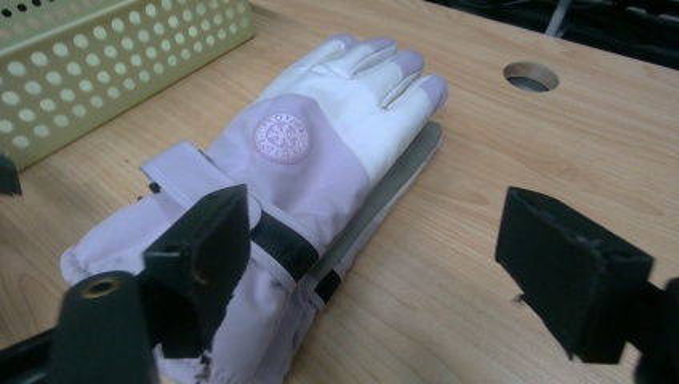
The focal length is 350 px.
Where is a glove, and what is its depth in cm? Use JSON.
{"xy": [321, 160], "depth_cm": 18.2}
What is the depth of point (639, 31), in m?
1.44
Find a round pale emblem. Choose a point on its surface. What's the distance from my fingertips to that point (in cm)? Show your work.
Where the fingertips would meet: pixel (366, 218), depth ≈ 11.2 cm
Round pale emblem: pixel (282, 138), depth ≈ 17.6 cm
Forward = object depth - fingertip depth = 17.6 - 11.2 = 6.4 cm
Right of the fingertips ≈ -3.7 cm
Down from the fingertips ≈ -3.6 cm
Distance = sqrt(forward^2 + right^2 + down^2) = sqrt(6.4^2 + (-3.7)^2 + (-3.6)^2) = 8.2 cm
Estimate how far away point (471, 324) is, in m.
0.19
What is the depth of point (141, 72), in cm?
30.3
